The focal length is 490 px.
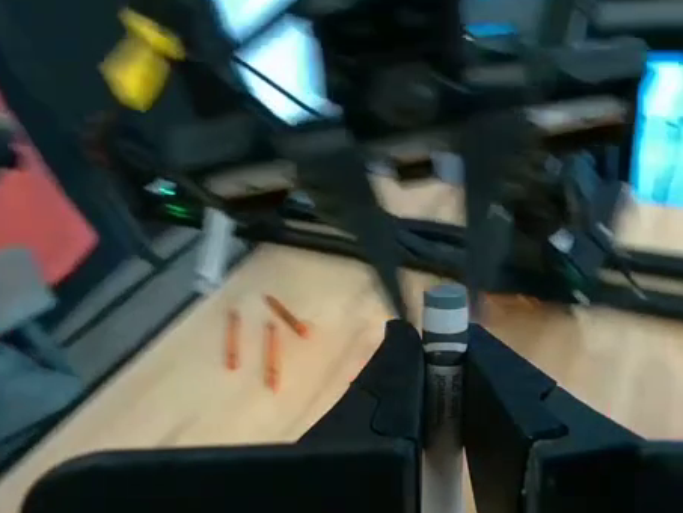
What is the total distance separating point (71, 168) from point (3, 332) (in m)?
1.586

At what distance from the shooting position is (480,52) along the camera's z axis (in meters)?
0.184

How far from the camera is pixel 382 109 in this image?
0.188 m

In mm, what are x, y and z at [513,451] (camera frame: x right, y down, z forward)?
(23, 26, 63)

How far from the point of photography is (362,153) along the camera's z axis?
0.177 metres

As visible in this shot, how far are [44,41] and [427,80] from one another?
7.412 ft

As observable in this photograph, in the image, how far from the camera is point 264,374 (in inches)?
18.86

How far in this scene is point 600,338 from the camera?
15.77 inches

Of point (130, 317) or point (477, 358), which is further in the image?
point (130, 317)

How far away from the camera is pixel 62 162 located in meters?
2.126

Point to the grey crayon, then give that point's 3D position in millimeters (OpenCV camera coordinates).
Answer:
[442,325], at (19, 13, 90)

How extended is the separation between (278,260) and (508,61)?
475 millimetres

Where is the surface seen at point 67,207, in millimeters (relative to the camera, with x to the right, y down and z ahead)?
(-1130, -203, 2178)

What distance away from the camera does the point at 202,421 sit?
45.3cm

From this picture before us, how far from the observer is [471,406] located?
83 millimetres

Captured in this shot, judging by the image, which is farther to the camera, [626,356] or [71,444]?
[71,444]

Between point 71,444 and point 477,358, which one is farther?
point 71,444

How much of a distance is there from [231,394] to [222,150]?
331 mm
